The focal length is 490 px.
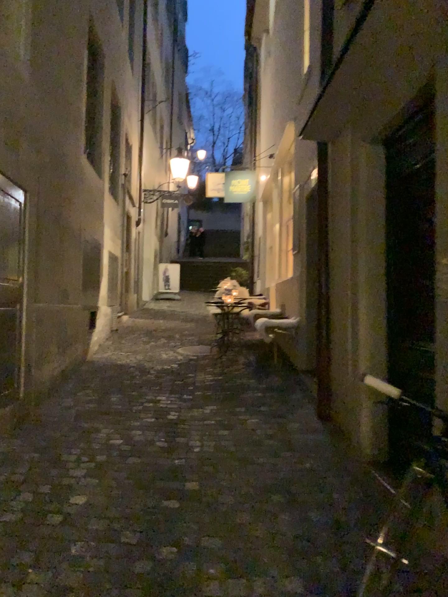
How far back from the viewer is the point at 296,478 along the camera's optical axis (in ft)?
9.62

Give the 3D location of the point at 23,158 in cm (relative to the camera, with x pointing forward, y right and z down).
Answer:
(342, -138, -92)

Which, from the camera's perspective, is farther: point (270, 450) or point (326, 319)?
point (326, 319)

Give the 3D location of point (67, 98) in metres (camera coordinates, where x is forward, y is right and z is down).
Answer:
(4.54, -1.43, -1.78)

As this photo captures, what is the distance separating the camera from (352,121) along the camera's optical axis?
3354mm

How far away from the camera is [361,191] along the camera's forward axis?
11.3 ft

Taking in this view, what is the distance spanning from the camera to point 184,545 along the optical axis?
2.24m

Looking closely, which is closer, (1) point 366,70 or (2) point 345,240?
(1) point 366,70

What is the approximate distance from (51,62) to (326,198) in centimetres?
256

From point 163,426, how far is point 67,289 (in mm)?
1829

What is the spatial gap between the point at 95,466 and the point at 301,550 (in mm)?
1360

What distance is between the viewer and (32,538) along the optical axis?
221 centimetres

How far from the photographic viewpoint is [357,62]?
8.98 ft

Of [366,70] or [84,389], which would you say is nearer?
[366,70]

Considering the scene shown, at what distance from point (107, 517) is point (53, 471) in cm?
62

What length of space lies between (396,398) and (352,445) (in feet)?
6.43

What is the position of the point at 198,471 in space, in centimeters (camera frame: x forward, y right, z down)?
(301, -15, 109)

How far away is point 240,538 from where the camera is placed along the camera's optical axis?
7.55 ft

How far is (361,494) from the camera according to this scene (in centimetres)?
272

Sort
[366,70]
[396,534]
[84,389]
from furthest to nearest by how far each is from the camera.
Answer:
1. [84,389]
2. [366,70]
3. [396,534]

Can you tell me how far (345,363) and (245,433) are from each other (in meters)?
0.92

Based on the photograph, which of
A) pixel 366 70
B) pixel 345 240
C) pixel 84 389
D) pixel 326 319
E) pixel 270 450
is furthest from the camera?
pixel 84 389

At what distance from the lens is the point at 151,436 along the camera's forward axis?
3.55 m
